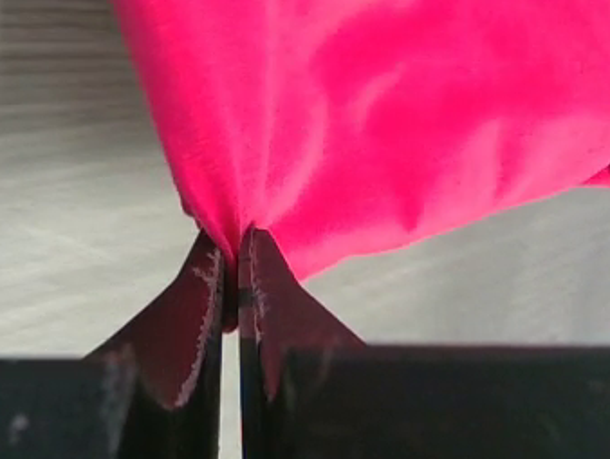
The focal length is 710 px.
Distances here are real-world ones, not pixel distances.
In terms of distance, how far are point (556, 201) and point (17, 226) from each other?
0.33 meters

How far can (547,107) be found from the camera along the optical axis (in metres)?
0.23

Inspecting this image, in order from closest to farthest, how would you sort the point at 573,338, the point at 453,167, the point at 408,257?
the point at 453,167, the point at 408,257, the point at 573,338

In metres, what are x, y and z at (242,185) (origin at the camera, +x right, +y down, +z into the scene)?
(-0.013, -0.009, 0.150)

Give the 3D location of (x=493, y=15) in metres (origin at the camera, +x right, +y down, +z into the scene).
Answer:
(0.062, -0.071, 0.233)

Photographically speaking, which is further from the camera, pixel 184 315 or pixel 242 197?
pixel 242 197

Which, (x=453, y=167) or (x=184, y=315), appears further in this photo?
(x=453, y=167)

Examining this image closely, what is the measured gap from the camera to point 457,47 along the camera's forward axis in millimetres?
224

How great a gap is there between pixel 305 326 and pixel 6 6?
0.12 metres

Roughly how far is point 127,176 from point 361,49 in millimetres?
79

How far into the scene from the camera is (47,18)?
168 millimetres

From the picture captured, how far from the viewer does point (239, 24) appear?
0.566 ft

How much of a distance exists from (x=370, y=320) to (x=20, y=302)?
0.559 ft

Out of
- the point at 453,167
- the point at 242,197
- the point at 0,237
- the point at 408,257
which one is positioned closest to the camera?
the point at 242,197

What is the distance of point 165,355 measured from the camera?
0.08 metres

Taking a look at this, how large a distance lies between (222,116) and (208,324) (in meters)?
0.08

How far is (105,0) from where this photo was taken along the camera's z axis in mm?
178

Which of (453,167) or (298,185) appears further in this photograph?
(453,167)

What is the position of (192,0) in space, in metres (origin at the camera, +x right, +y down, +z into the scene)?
(-0.027, -0.054, 0.162)

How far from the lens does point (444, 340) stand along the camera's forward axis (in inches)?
15.10

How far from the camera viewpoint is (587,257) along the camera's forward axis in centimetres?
49.0

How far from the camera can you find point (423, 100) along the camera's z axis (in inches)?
8.42

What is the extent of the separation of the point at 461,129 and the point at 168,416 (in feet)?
0.60
